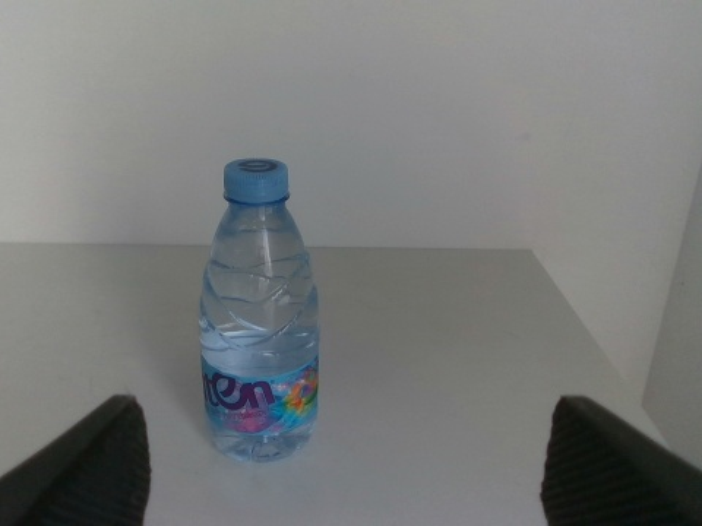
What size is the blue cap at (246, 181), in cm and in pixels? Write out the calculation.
Actual size ≈ 3.1 cm
Opposite edges: (224, 181), (287, 181)
Apparent size = 287 - 224 = 63 px
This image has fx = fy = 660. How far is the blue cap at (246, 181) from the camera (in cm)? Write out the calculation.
Depth = focal length * actual size / apparent size = 660 * 3.1 / 63 = 32.5 cm
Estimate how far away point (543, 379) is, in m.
0.46
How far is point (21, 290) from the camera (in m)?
0.57
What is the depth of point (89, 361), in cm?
46.8
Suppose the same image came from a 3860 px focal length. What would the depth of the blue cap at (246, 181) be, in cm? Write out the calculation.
Depth = focal length * actual size / apparent size = 3860 * 3.1 / 63 = 189.9 cm
